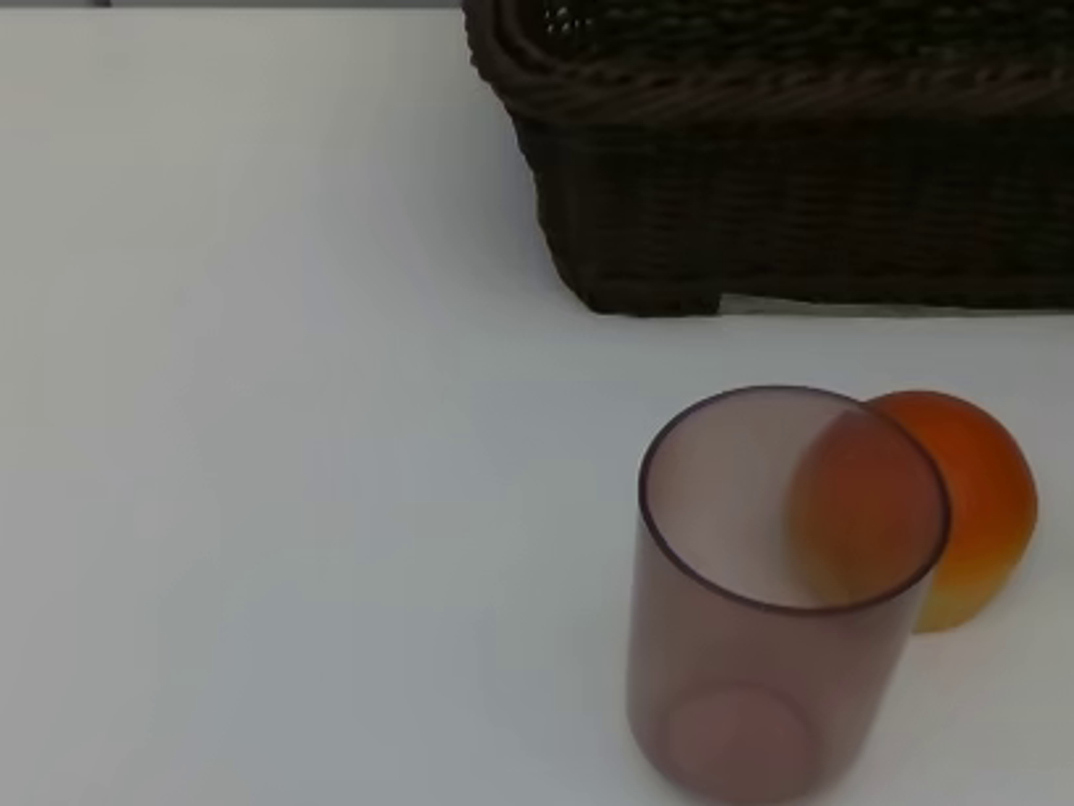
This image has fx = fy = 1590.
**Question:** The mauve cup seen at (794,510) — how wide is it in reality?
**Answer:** Looks like 0.07 m.

